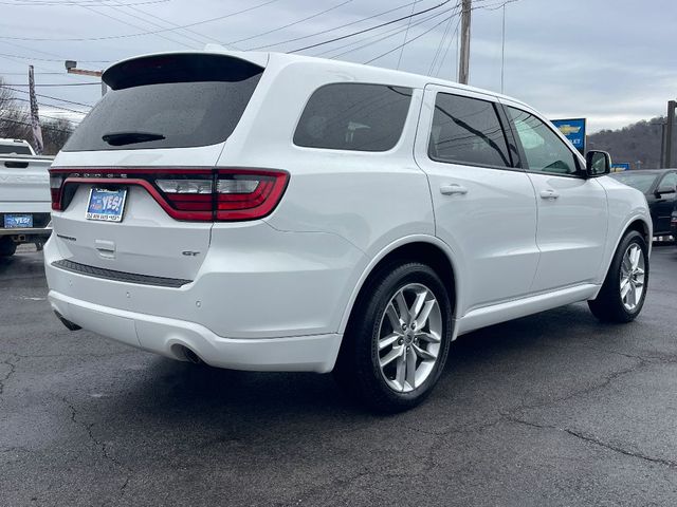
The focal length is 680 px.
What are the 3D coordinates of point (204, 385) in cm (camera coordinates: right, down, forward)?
(-82, 80, 416)

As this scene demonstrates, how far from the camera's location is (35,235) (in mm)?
9008

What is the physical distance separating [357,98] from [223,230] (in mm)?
1113

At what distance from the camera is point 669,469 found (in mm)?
3053

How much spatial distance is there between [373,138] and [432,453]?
1.61 m

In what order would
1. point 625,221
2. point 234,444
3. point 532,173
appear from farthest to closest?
point 625,221 > point 532,173 > point 234,444

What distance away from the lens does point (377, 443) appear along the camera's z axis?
3.31 meters

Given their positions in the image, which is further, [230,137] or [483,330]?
[483,330]

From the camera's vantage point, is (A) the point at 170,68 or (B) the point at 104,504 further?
(A) the point at 170,68

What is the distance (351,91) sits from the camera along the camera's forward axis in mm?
3555

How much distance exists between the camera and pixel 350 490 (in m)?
2.83

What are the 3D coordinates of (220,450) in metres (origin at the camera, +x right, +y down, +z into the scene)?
(-0.56, 0.93, 3.22)

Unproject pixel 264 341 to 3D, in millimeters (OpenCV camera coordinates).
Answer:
(-331, 397, 3072)

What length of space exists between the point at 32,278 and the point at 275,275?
22.6ft

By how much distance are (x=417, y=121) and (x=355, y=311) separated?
1156mm

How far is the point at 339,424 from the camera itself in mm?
3541

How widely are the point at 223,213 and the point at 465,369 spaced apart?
2.28m

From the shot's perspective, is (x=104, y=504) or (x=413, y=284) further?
(x=413, y=284)

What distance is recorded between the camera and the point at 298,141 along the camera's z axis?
3.20 metres

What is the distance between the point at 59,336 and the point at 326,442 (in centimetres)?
309

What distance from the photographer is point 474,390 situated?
4.12 meters

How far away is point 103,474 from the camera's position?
296 cm

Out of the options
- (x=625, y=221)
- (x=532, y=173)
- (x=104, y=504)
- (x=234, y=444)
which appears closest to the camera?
(x=104, y=504)
